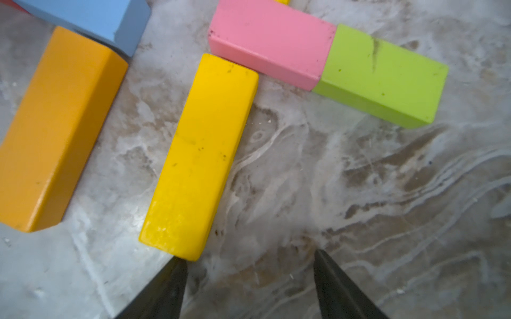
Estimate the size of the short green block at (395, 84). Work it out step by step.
True span: about 5.9 cm
Edge pixels: (327, 58), (439, 101)
Apparent span = sqrt((439 - 327)^2 + (101 - 58)^2) = 120 px
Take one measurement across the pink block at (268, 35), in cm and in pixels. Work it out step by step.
True span: about 5.9 cm
Edge pixels: (214, 15), (326, 58)
Apparent span = sqrt((326 - 214)^2 + (58 - 15)^2) = 120 px
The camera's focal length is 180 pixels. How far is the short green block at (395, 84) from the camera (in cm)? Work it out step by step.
Depth = focal length * true span / apparent span = 180 * 5.9 / 120 = 8.8 cm
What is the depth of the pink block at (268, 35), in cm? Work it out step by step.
Depth = focal length * true span / apparent span = 180 * 5.9 / 120 = 8.8 cm
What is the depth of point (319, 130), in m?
0.102
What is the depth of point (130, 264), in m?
0.097
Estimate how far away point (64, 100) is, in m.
0.085
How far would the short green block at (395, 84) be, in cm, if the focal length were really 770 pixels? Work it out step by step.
Depth = focal length * true span / apparent span = 770 * 5.9 / 120 = 37.9 cm
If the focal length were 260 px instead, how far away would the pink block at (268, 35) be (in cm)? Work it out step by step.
Depth = focal length * true span / apparent span = 260 * 5.9 / 120 = 12.8 cm
